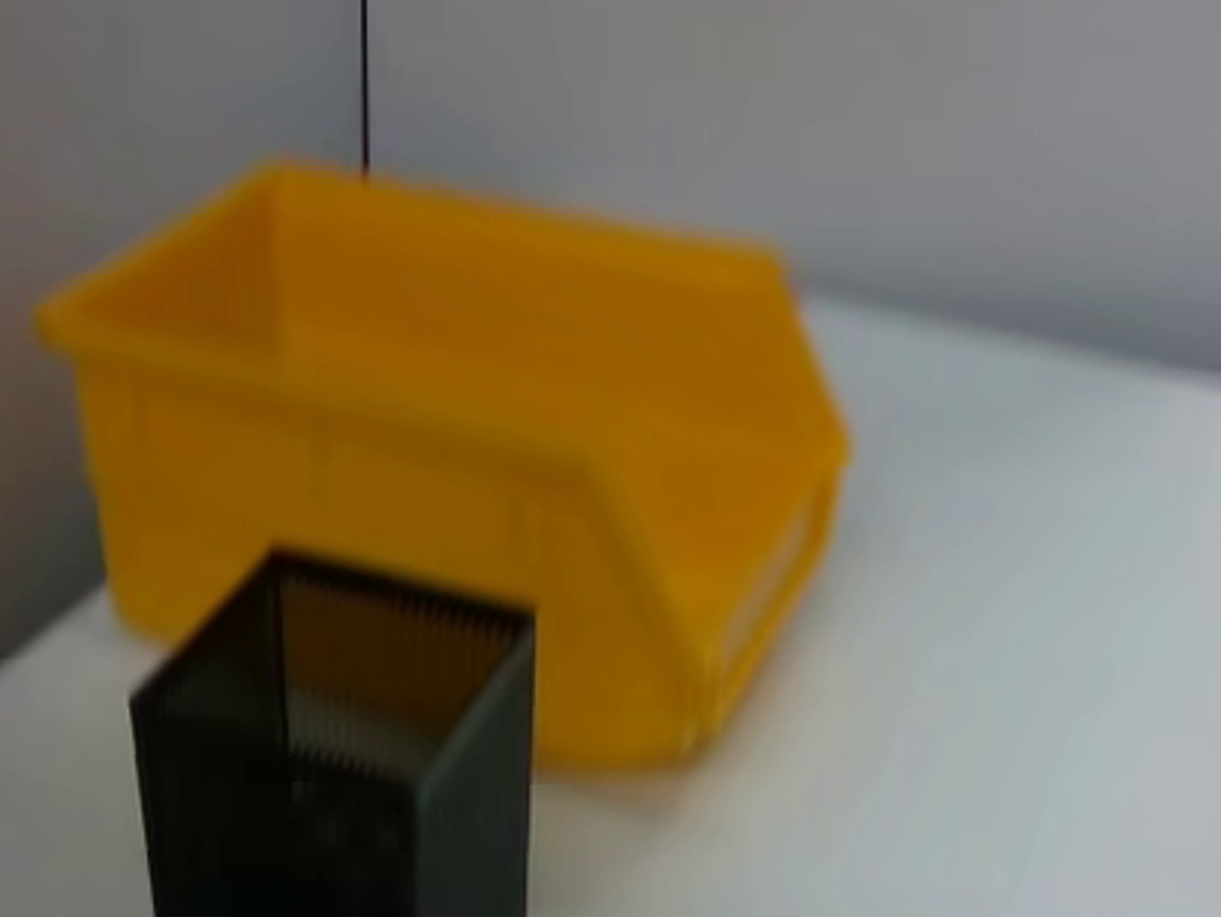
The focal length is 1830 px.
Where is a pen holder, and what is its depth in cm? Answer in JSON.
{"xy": [341, 858], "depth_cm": 38.0}
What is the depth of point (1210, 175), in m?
0.747
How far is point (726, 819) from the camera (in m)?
0.491
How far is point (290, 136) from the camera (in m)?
0.781
